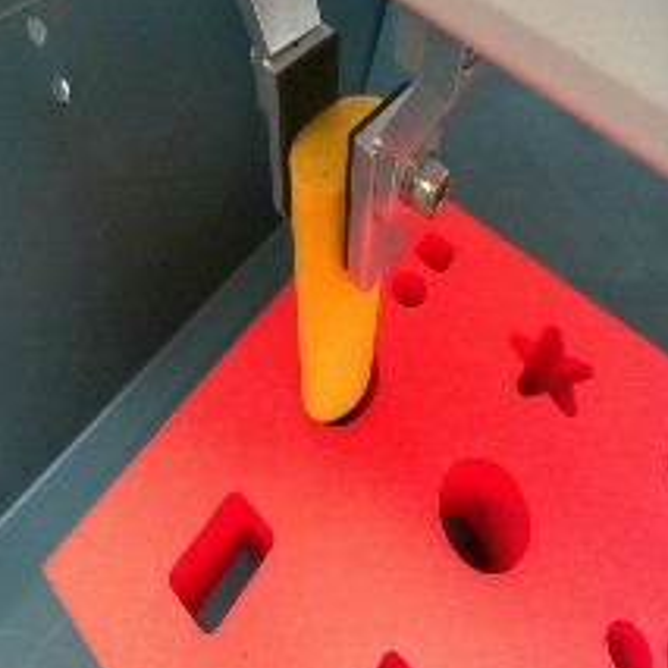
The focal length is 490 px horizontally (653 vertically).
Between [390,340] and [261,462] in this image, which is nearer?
[261,462]

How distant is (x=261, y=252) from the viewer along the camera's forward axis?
31.6cm

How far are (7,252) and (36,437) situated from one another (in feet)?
0.237

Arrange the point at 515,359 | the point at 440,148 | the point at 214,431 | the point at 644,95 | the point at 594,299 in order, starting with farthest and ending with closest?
the point at 440,148 → the point at 594,299 → the point at 515,359 → the point at 214,431 → the point at 644,95

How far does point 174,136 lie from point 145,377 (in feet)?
0.329

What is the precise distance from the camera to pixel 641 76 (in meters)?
0.062

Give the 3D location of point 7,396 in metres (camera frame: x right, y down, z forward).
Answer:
(-0.150, 0.022, 0.218)

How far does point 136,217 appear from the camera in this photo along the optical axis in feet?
0.805

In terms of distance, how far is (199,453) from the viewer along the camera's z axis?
0.199 m

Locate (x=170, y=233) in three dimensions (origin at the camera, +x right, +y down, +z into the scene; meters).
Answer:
(-0.090, -0.041, 0.264)

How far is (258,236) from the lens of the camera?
1.036 ft

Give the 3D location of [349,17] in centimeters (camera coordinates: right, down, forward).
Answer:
(1.0, -15.9, 32.2)

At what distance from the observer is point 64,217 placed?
0.710 ft

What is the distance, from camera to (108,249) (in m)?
0.237

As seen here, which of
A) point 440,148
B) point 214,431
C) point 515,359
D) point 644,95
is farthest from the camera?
point 440,148

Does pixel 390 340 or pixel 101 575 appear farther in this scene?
pixel 390 340

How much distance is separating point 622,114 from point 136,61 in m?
0.217

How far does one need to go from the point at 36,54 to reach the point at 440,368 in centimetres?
19.7

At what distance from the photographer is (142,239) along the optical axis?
25.1cm

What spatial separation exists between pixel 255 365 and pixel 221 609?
3.30 inches

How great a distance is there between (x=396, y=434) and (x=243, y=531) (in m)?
0.076

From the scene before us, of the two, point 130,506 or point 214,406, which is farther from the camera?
point 214,406

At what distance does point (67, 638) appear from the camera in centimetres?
20.9
